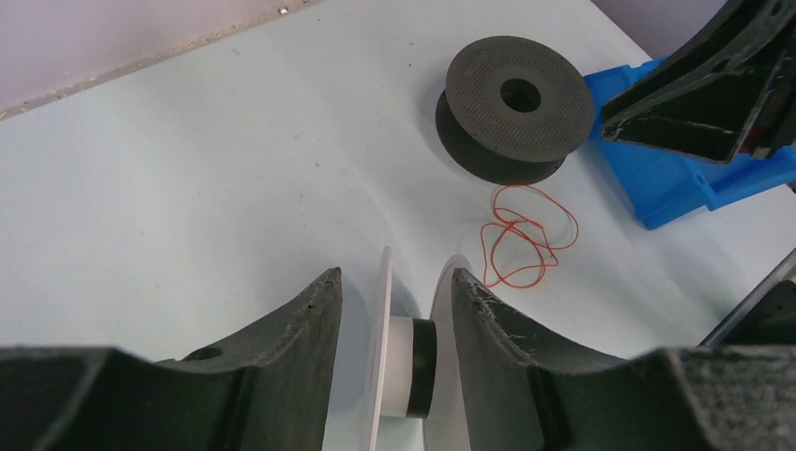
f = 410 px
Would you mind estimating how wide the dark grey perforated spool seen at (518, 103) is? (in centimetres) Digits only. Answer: 19
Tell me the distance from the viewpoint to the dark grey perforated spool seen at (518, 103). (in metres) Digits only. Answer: 0.56
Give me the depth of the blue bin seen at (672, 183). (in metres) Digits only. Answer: 0.48
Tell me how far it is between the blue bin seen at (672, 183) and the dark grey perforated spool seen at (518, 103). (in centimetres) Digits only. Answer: 22
